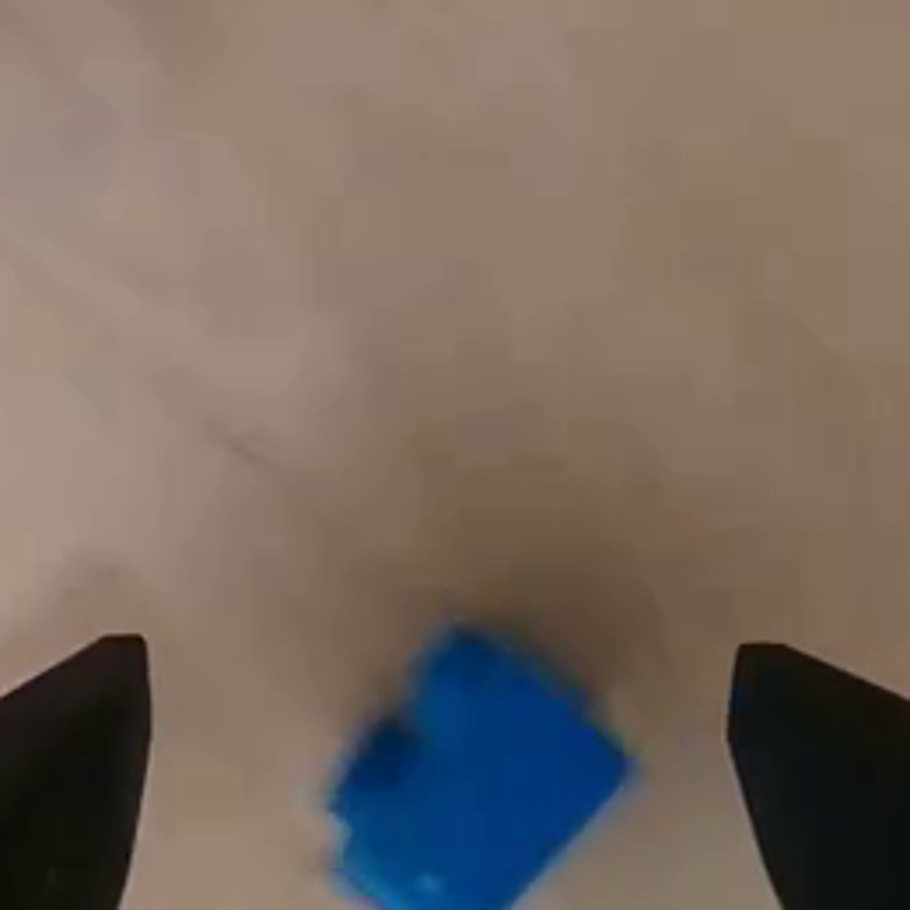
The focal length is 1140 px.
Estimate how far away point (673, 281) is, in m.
0.156
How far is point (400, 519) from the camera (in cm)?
16.1
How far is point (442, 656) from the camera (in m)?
0.151
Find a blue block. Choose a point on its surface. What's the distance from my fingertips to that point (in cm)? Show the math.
Where the fingertips would meet: at (457, 698), depth ≈ 11.0 cm
Blue block: at (477, 775), depth ≈ 14.1 cm
Forward = object depth - fingertip depth = 14.1 - 11.0 = 3.1 cm
Right of the fingertips ≈ 0.5 cm
Down from the fingertips ≈ 1.5 cm
Distance = √(forward² + right² + down²) = √(3.1² + 0.5² + 1.5²) = 3.5 cm
